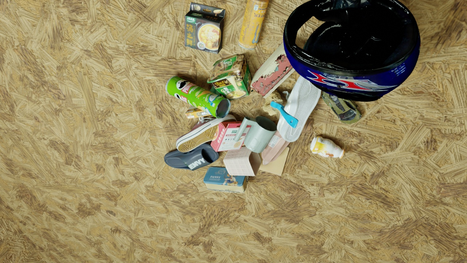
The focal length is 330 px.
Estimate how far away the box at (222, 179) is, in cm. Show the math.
Edges: (204, 177), (247, 182)
Actual span ≈ 17.5 cm
Apparent span = √((247 - 204)² + (182 - 177)²) = 43 px
Depth = focal length × actual span / apparent span = 330 × 17.5 / 43 = 134.3 cm
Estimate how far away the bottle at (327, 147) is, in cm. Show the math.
Edges: (311, 143), (343, 154)
Actual span ≈ 11.7 cm
Apparent span = √((343 - 311)² + (154 - 143)²) = 34 px
Depth = focal length × actual span / apparent span = 330 × 11.7 / 34 = 113.6 cm
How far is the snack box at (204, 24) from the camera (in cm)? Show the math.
Edges: (204, 4), (204, 51)
Actual span ≈ 14.2 cm
Apparent span = 51 - 4 = 47 px
Depth = focal length × actual span / apparent span = 330 × 14.2 / 47 = 99.7 cm
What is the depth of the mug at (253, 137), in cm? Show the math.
Edges: (266, 117), (247, 148)
Actual span ≈ 12.6 cm
Apparent span = √((266 - 247)² + (148 - 117)²) = 36 px
Depth = focal length × actual span / apparent span = 330 × 12.6 / 36 = 115.5 cm
